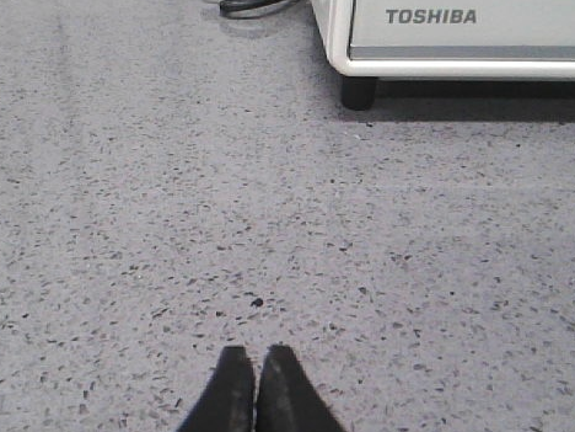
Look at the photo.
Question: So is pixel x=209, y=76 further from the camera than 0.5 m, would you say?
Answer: No.

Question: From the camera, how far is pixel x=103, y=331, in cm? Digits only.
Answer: 19.0

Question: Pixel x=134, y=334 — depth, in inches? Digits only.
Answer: 7.5

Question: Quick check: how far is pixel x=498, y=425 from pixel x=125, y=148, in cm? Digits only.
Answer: 20.5

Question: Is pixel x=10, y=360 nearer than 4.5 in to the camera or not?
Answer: No.

